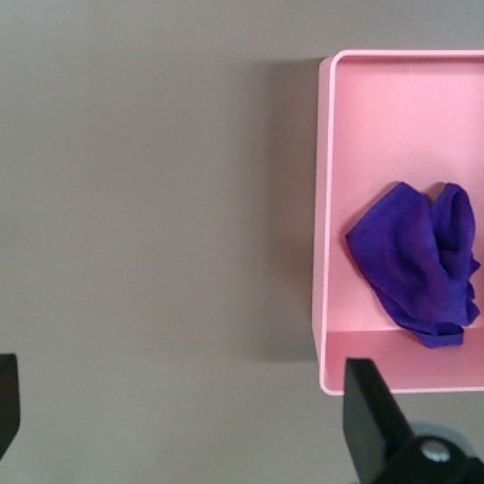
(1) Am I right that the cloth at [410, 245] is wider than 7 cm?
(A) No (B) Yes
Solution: B
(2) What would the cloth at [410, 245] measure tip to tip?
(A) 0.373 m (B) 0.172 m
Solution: B
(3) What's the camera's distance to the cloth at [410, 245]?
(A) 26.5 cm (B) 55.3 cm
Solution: B
